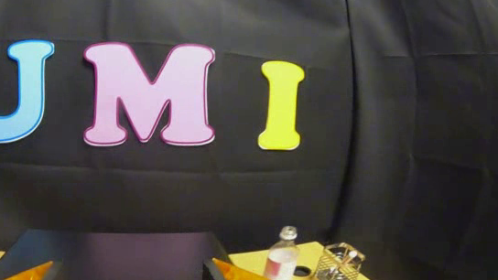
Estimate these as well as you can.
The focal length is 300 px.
Prompt: Has the small bottle seen at 283,255 got more than 30 in of space between it and the camera?
Response: No

Prompt: Is pixel 188,274 further back in the scene than pixel 204,158?
Response: No

Prompt: Does pixel 243,34 fall at a range of less than 70 in from the camera?
Response: Yes

Prompt: Estimate the true distance between the small bottle seen at 283,255 and pixel 204,158. In inches, please.
Response: ~16.5 in

Prompt: Figure out whether pixel 95,249 or pixel 352,1 is nearer the camera.
Response: Pixel 95,249

